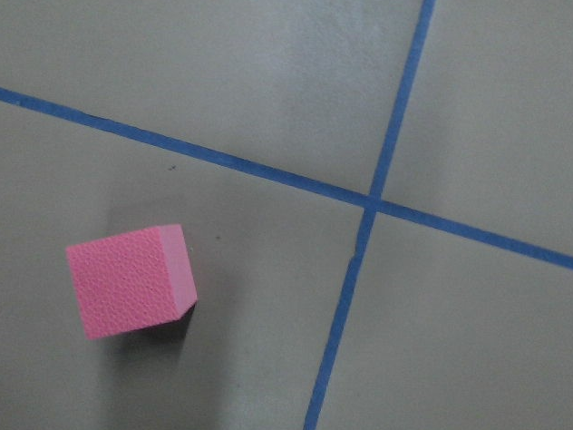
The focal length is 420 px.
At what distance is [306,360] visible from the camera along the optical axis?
0.327 metres

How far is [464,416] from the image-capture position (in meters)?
0.329

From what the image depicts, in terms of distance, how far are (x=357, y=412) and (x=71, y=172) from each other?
0.291m

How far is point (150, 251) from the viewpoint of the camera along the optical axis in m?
0.266

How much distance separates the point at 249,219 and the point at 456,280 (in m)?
0.170

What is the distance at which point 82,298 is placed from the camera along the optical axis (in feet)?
0.870

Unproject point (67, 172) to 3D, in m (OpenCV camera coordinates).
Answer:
(-0.170, -0.033, 0.326)

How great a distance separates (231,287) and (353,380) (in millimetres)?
120

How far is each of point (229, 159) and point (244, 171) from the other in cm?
1.5

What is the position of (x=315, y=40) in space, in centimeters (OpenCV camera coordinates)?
(2.3, -13.9, 33.3)

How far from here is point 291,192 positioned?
1.083 feet

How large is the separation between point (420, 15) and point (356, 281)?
0.219 meters

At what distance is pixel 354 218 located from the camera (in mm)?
331

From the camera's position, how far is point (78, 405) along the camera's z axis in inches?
12.69

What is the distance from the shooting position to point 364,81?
0.333 metres

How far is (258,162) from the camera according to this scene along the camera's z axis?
33.0cm

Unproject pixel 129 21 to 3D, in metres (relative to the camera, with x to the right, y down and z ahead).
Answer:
(-0.124, -0.153, 0.330)

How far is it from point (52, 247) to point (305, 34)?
260mm
